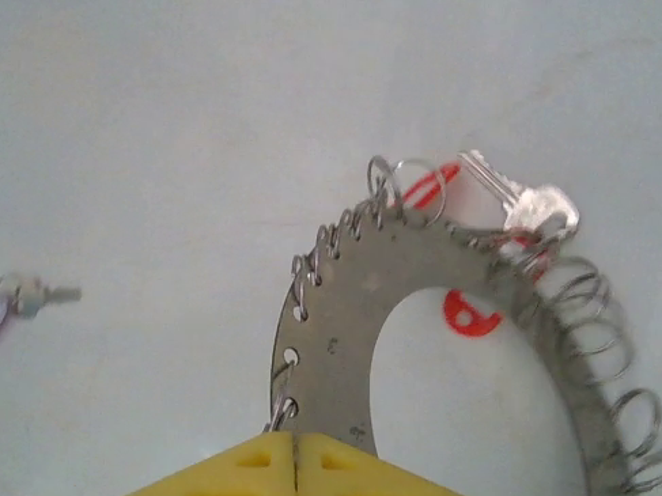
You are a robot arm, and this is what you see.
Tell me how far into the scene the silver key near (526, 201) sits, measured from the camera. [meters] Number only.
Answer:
0.215
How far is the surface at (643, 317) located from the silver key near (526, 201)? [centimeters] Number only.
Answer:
5.8
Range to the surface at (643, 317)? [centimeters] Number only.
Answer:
19.5
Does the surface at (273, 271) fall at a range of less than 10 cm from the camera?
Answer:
No.
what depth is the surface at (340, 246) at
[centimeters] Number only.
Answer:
14.3
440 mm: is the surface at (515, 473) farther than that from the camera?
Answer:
No.
